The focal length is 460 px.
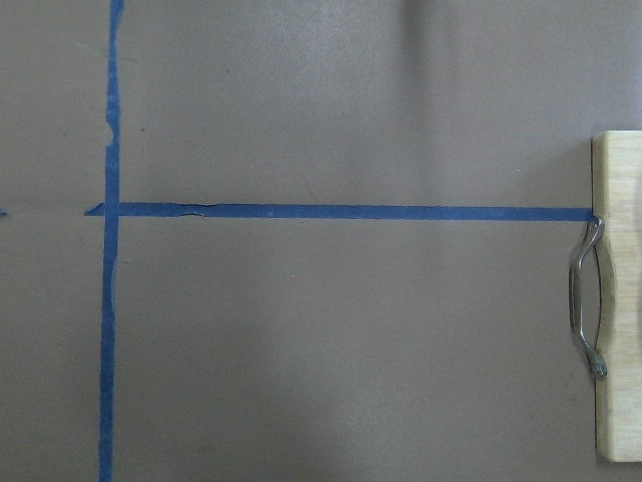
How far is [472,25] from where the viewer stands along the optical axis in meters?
0.347

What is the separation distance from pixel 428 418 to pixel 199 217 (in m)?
0.222

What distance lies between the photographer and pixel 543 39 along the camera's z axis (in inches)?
13.76

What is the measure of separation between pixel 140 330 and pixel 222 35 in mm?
220

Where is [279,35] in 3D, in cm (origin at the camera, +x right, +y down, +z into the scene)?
(-3.1, -14.9, 33.9)

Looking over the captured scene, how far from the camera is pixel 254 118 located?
13.27 inches

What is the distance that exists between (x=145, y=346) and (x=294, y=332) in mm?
106

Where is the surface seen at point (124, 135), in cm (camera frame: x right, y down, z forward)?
(-14.1, -7.5, 33.2)

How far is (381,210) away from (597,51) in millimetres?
206

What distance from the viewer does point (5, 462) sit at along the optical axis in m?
0.323

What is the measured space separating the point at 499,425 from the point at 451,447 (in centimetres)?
3.9

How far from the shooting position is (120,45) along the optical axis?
333 mm

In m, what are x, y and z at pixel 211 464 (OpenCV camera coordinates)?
(-0.079, 0.160, 0.330)

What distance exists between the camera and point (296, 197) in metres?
0.338

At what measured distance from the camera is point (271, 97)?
338 mm

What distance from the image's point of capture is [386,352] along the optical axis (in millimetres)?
339

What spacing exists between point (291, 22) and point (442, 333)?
254 millimetres

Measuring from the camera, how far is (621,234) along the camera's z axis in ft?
1.095
